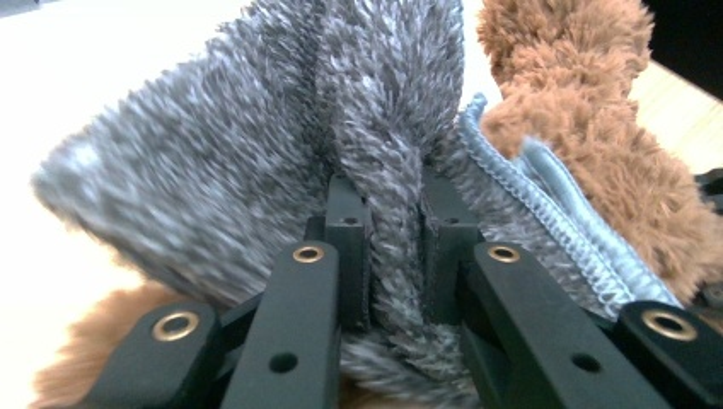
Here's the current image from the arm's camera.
Quick one: how much further out is pixel (2, 188) than pixel (19, 307), in millimeters?
Answer: approximately 34 mm
